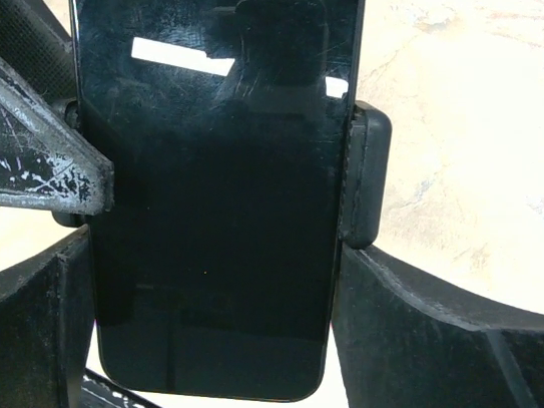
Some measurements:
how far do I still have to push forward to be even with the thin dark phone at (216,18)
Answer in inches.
approximately 0.5 inches

